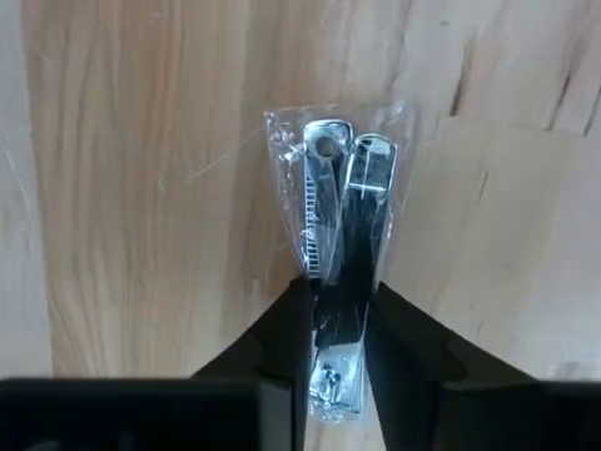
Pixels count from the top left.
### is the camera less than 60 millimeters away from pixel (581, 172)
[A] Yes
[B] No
B

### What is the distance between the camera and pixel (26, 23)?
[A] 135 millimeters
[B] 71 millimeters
B

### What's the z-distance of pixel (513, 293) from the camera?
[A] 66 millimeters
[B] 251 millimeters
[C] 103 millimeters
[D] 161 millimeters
C

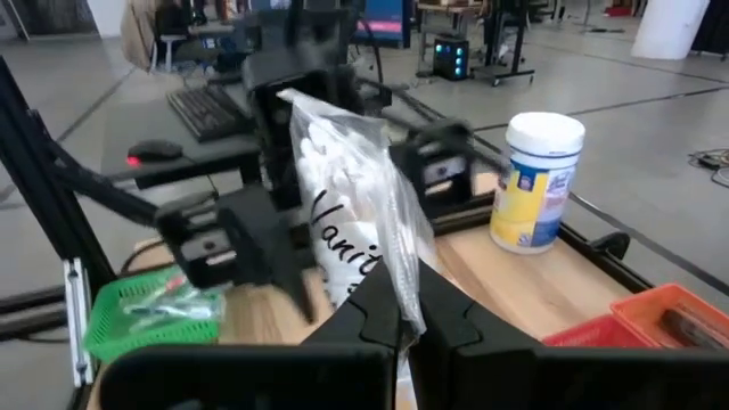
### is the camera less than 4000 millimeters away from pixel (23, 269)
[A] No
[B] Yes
B

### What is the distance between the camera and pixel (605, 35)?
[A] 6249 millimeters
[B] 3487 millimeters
A

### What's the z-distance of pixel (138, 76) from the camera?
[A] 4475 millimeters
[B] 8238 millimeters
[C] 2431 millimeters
A

